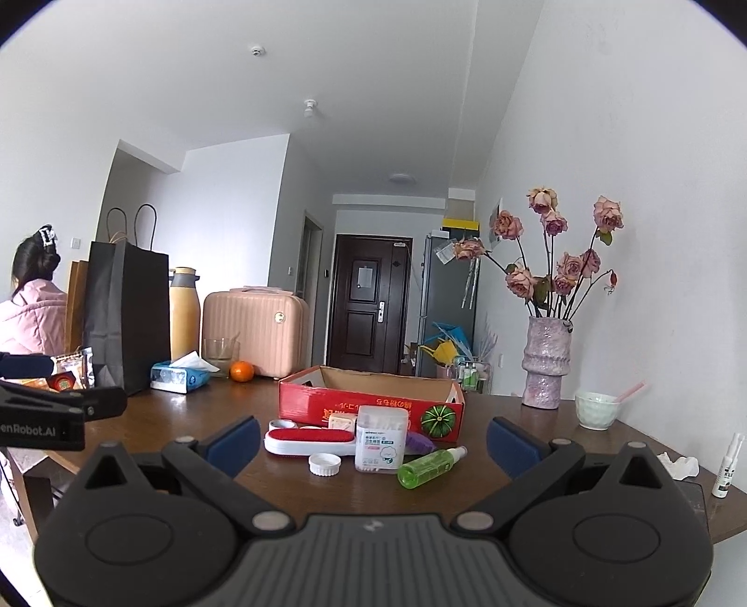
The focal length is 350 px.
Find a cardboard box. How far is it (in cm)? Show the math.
Position in the image: (317, 392)
Endpoints: (279, 390), (462, 412)
Size in the image = √((462 - 279)² + (412 - 390)²) = 184 px
Actual size ≈ 31.9 cm
Distance from the camera = focal length · actual size / size in the image = 350 · 31.9 / 184 = 60.7 cm
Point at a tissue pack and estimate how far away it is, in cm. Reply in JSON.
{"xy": [182, 380], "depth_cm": 67.2}
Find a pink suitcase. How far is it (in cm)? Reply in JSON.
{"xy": [268, 319], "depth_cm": 91.1}
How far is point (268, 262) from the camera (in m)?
3.074
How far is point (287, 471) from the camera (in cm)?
40.5
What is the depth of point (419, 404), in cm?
56.1
